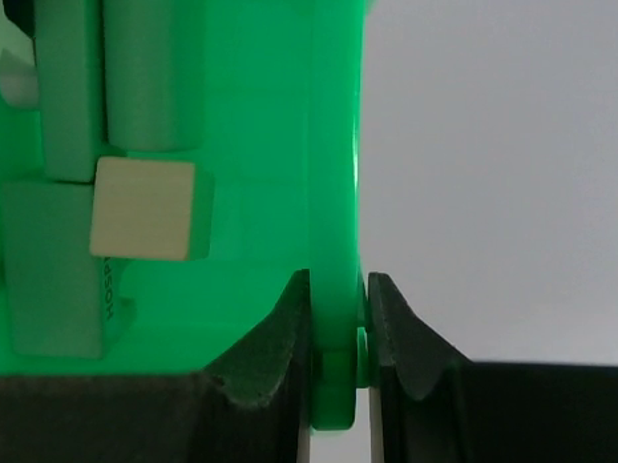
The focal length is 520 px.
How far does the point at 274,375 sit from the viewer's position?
0.249 ft

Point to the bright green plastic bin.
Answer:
[273,77]

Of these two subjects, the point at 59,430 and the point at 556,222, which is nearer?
the point at 59,430

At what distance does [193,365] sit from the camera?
0.680 ft

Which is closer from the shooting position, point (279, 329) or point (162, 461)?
point (162, 461)

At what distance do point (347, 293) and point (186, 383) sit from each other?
3.13 inches

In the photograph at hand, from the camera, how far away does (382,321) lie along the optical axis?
0.101 m

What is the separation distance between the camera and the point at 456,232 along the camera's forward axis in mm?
374

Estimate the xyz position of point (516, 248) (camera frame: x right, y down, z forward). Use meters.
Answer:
(0.152, 0.012, 0.374)

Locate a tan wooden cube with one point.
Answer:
(150, 208)

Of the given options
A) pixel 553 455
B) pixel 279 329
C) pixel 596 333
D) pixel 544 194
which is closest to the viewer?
pixel 553 455

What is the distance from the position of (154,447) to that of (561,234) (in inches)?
15.31

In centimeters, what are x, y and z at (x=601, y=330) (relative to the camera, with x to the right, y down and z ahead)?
(22.4, 7.6, 38.6)

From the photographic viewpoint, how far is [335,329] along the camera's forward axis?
11.6cm

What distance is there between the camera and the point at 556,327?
1.272 ft

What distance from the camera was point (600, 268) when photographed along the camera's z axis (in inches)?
14.74

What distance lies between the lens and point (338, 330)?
0.116 metres

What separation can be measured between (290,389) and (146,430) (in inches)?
1.58

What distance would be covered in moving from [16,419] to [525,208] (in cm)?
37.6
